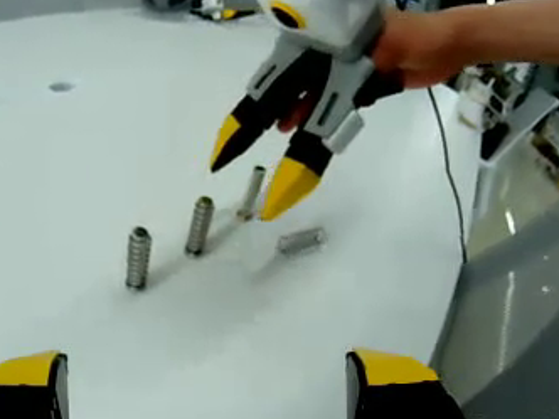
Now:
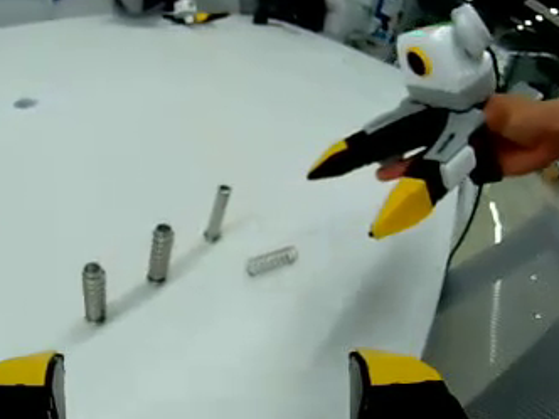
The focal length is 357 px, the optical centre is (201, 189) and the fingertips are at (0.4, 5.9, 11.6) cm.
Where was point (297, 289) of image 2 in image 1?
[324, 269]
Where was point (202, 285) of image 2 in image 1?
[238, 260]
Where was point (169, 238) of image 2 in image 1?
[209, 210]
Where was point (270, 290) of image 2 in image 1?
[299, 269]
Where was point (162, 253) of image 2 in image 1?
[202, 224]
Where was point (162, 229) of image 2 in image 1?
[204, 201]
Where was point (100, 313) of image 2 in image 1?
[140, 280]
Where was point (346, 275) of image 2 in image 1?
[371, 258]
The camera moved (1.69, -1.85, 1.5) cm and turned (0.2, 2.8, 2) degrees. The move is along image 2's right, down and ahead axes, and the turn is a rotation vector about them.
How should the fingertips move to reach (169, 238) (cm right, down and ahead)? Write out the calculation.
Same point in image 1: (209, 210)
Lens distortion: small
Corrected for the turn = (209, 210) rotated by (-0.2, -2.8, -2) degrees = (192, 211)
Disparity in y = 211 - 238 = -27 px
Pixels from centre = 211 - 189 = 22 px
Depth = (focal length × move down - pixels from centre × move ahead) / disparity = (357 × (-1.85) - 22 × 1.5) / (-27) = (-660.45 - 33) / (-27) = -693.45 / (-27) = 25.7 cm
Right of the camera = (x - centre x) × depth / focal length = (169 - 201) × 25.7 / 357 = -2.3 cm
Down from the camera = (y - centre y) × depth / focal length = (238 - 189) × 25.7 / 357 = 3.5 cm
From the fingertips = (right, down, depth) - fingertips = (-2.3, 3.5, 25.7) - (0.4, 5.9, 11.6) = (-2.7, -2.4, 14.1) cm
Would the fingertips close on that exact spot? no
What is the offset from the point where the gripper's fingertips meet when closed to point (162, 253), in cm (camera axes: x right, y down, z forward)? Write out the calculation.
Same point in image 1: (202, 224)
Lens distortion: small
Corrected for the turn = (202, 224) rotated by (-0.2, -2.8, -2) degrees = (186, 226)
Disparity in y = 226 - 253 = -27 px
Pixels from centre = 226 - 189 = 37 px
Depth = (focal length × move down - pixels from centre × move ahead) / disparity = (357 × (-1.85) - 37 × 1.5) / (-27) = (-660.45 - 55.5) / (-27) = -715.95 / (-27) = 26.5 cm
Right of the camera = (x - centre x) × depth / focal length = (162 - 201) × 26.5 / 357 = -2.9 cm
Down from the camera = (y - centre y) × depth / focal length = (253 - 189) × 26.5 / 357 = 4.8 cm
From the fingertips = (right, down, depth) - fingertips = (-2.9, 4.8, 26.5) - (0.4, 5.9, 11.6) = (-3.3, -1.1, 14.9) cm
Would the fingertips close on that exact spot? no
